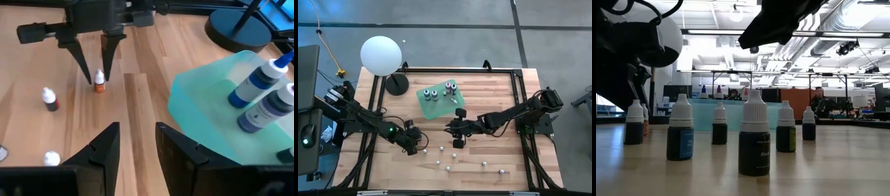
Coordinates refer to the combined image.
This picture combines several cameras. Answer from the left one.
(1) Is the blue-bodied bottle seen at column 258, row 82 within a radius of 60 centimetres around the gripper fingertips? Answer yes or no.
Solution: Yes
